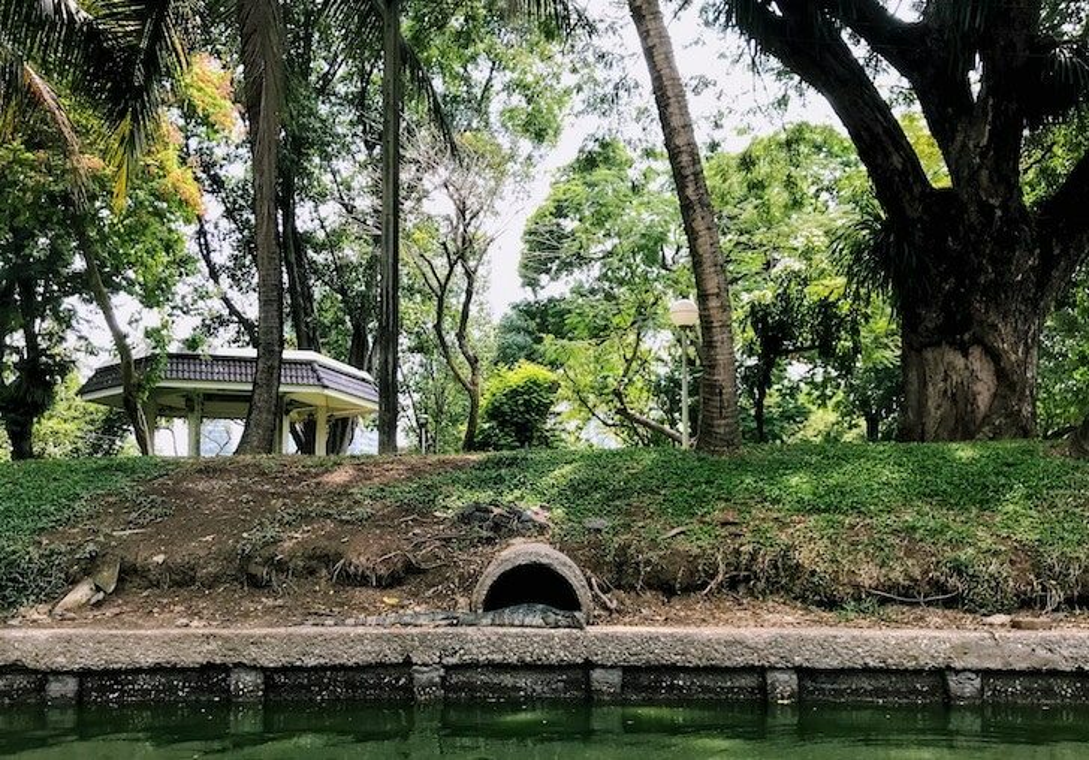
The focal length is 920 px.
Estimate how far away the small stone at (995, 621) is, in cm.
579.3
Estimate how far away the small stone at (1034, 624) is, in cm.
558.6
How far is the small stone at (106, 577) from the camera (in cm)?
669.1
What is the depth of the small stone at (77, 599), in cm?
646.5
